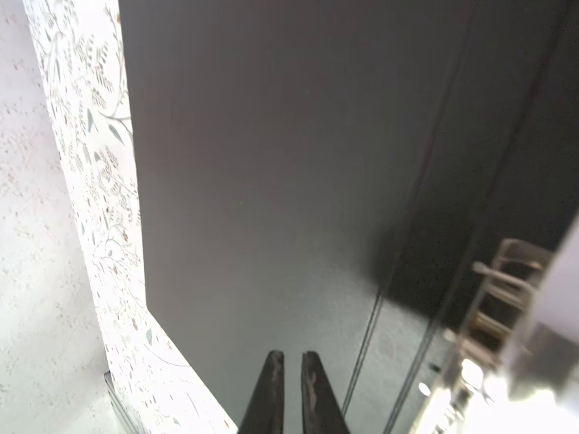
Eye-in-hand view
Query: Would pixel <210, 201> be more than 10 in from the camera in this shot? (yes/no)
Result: No
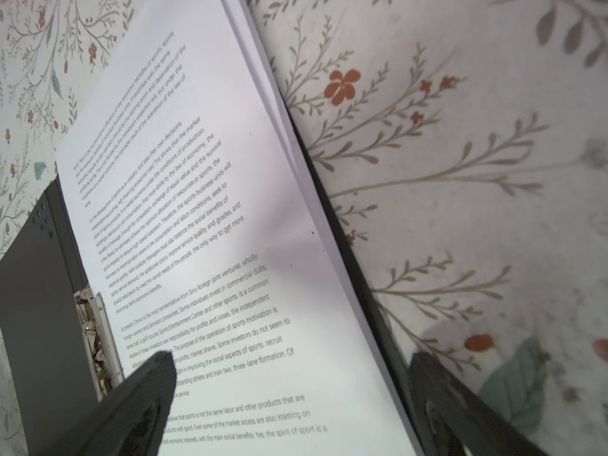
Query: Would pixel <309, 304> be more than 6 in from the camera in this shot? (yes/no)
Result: No
